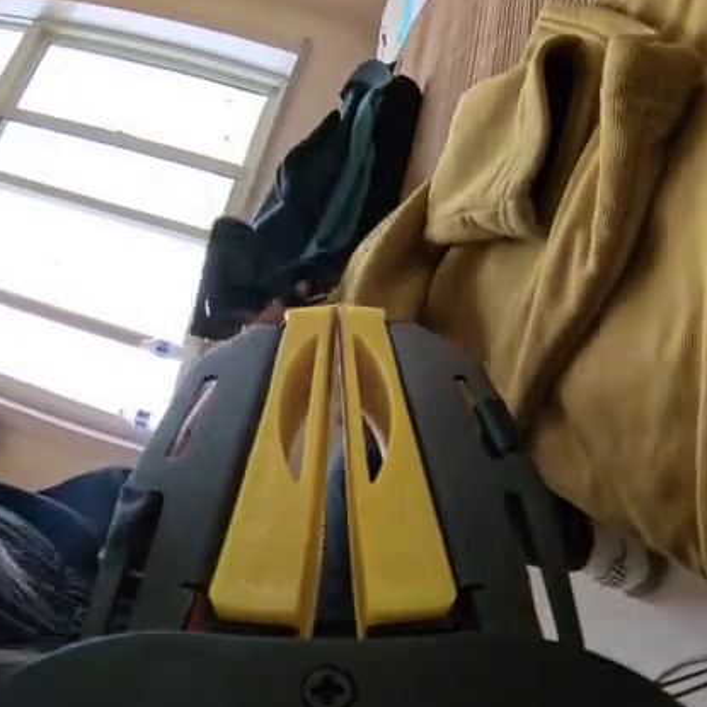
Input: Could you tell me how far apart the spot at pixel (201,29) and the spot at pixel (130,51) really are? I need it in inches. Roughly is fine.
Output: About 17 inches apart.
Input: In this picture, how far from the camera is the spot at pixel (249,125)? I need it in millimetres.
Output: 2087 millimetres, roughly.
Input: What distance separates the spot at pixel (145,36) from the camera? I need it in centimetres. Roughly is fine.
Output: Somewhere near 189 centimetres.
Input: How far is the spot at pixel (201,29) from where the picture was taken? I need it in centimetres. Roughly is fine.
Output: I'd say 180 centimetres.
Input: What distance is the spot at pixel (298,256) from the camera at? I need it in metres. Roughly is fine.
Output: I'd say 0.77 metres.
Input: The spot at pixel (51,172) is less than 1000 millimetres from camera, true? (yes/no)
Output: no
